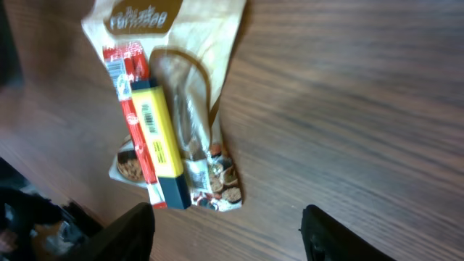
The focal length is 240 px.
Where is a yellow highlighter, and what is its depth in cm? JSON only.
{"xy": [148, 100], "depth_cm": 17.8}
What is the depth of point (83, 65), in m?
0.307
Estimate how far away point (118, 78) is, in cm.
19.3
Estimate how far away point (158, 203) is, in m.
0.235
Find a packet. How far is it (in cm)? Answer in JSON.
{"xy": [184, 30], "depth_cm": 15.9}
